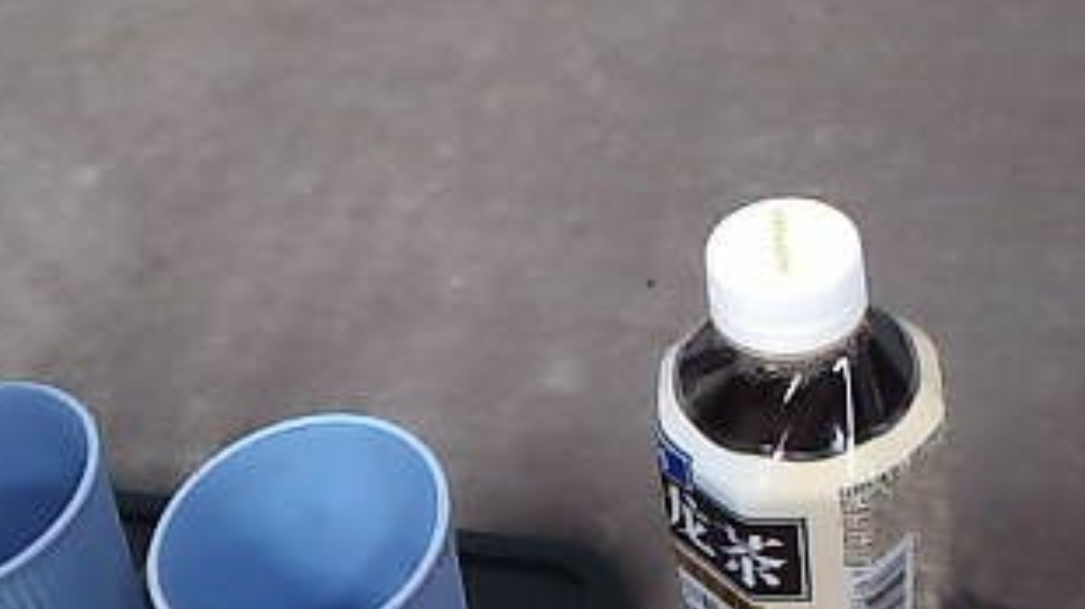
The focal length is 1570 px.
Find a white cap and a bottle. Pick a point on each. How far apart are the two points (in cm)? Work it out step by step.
White cap: pixel (782, 257), depth ≈ 31.1 cm
Bottle: pixel (799, 407), depth ≈ 31.6 cm
Offset across the image ≈ 3.1 cm
Depth offset = 31.6 − 31.1 = 0.5 cm
Total distance = √(offset across the image² + depth offset²) = √(3.1² + 0.5²) = 3.1 cm
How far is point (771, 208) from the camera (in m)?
0.320
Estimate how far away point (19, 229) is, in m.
0.735
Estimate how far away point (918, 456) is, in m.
0.319
